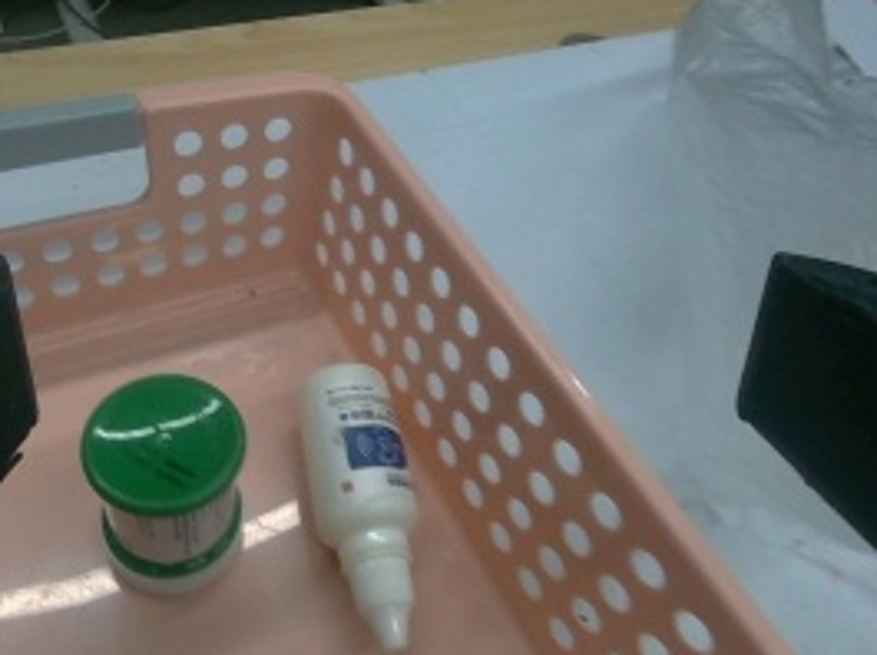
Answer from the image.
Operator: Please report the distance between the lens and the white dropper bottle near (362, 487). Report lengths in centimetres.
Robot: 20.1 centimetres.
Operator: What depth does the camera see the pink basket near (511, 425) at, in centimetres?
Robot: 19.0 centimetres.
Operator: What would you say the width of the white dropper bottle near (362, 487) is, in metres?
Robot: 0.031 metres.
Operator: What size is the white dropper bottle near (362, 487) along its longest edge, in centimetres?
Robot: 8.2 centimetres.
